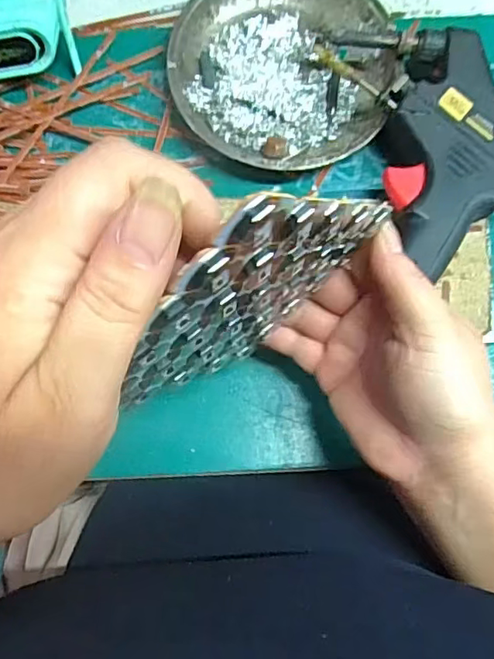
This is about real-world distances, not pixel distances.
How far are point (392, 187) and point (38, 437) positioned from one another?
0.891ft

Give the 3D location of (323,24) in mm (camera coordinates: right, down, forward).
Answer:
(50, -204, 396)

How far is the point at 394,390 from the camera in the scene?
0.811 feet

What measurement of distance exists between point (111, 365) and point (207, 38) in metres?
0.32

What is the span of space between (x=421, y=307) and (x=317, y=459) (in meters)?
0.12

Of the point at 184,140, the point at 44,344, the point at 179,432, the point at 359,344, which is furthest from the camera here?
the point at 184,140

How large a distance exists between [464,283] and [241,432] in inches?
6.41

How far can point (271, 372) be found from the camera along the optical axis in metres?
0.34

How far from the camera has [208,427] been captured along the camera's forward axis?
1.075ft

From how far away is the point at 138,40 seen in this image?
1.257ft

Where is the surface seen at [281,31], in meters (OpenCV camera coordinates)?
(0.022, -0.197, 0.387)

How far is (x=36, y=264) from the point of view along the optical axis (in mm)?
131

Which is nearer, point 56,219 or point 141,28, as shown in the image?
point 56,219

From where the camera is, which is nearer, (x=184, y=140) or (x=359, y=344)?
(x=359, y=344)

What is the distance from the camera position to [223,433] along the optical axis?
328 mm

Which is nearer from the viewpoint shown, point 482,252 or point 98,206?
point 98,206

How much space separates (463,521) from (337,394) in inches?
3.29

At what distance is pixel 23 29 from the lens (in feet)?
1.09

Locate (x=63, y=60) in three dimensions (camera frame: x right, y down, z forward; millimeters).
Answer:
(-121, -176, 371)

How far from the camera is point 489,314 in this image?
1.131ft

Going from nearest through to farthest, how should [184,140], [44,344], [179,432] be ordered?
1. [44,344]
2. [179,432]
3. [184,140]

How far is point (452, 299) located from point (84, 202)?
267mm

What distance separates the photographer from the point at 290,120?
37.1 cm
